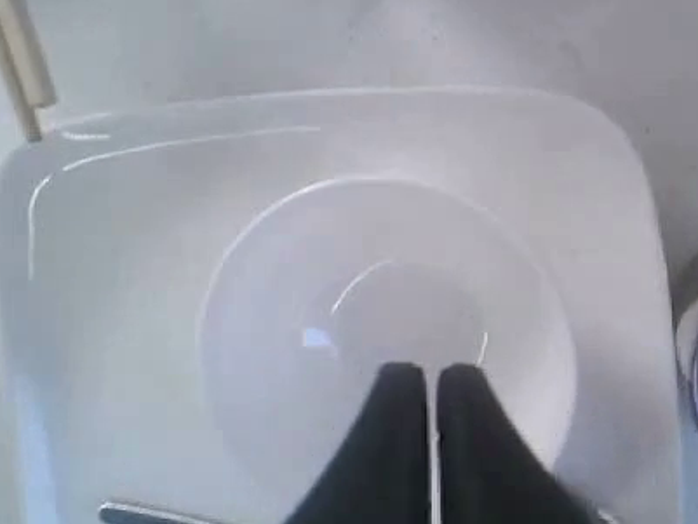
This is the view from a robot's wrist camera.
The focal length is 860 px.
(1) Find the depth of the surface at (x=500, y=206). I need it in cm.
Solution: 30 cm or so.
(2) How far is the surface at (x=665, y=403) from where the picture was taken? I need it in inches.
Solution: Estimated at 11 in.
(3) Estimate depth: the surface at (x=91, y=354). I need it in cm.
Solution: Roughly 34 cm.
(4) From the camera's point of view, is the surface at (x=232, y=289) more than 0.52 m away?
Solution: No.
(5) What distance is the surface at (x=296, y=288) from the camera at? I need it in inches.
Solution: I'd say 12 in.
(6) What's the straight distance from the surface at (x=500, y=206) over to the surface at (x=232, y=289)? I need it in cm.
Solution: About 10 cm apart.
